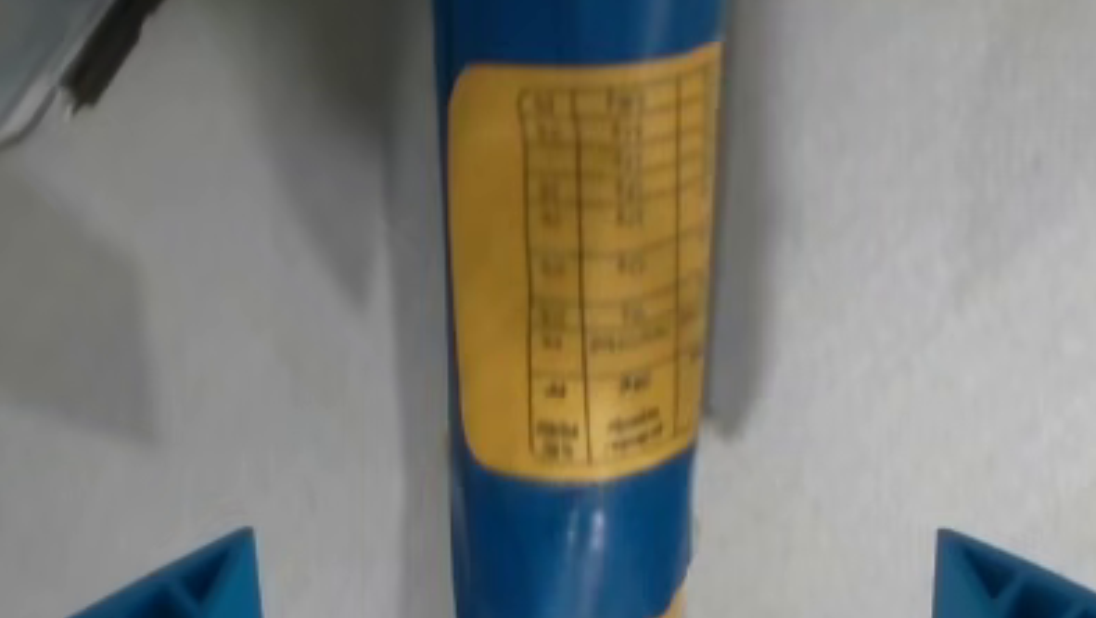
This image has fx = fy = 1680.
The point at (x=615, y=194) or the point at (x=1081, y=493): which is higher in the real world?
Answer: the point at (x=615, y=194)
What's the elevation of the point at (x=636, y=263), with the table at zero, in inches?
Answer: 1.4 inches
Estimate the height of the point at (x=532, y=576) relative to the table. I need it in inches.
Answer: 1.3 inches
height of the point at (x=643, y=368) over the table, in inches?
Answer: 1.4 inches
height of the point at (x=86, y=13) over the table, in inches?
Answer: 0.7 inches
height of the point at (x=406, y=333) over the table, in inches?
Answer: 0.0 inches
